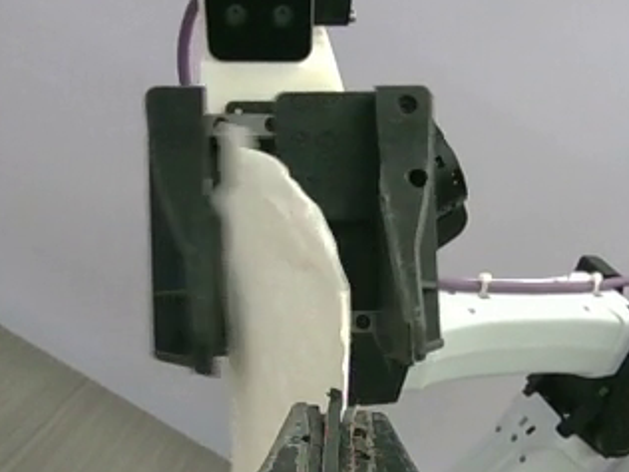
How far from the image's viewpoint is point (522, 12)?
77.5cm

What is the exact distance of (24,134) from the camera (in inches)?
34.87

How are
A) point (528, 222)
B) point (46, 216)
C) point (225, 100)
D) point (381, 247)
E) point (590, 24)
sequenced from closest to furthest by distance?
1. point (381, 247)
2. point (225, 100)
3. point (590, 24)
4. point (528, 222)
5. point (46, 216)

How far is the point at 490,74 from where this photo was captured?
79.2 centimetres

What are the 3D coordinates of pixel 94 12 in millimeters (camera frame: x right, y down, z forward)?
(-225, -227, 847)

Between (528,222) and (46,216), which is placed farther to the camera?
(46,216)

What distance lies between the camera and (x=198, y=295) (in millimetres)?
254

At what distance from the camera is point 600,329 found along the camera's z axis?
0.51 m

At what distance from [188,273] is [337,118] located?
0.299 ft

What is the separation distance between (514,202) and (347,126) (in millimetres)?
542

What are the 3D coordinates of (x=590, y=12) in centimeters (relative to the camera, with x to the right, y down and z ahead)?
(26.6, -21.3, 76.5)

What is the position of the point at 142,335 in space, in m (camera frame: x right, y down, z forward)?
(-0.199, 0.117, 0.913)

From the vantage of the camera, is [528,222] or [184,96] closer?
[184,96]

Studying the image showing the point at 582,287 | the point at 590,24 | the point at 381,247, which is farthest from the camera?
the point at 590,24

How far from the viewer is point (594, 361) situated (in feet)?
1.70

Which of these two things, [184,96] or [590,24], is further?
[590,24]

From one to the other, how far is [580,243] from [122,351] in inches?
20.91

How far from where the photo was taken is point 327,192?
0.30 metres

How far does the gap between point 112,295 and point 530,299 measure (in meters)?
0.56

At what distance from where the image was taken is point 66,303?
0.92 metres

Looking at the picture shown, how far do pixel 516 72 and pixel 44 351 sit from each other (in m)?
0.61

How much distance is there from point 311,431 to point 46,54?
2.694 ft

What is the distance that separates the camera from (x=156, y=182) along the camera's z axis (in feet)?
0.91
